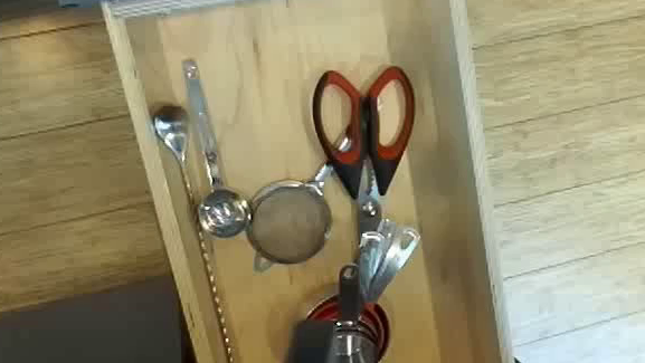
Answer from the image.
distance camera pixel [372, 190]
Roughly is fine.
approximately 30 inches

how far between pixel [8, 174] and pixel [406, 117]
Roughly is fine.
approximately 31 inches

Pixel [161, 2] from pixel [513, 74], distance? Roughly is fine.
approximately 37 inches

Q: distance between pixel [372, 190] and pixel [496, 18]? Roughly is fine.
approximately 31 inches

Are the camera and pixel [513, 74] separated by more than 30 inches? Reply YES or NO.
YES

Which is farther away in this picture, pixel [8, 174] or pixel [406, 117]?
pixel [8, 174]

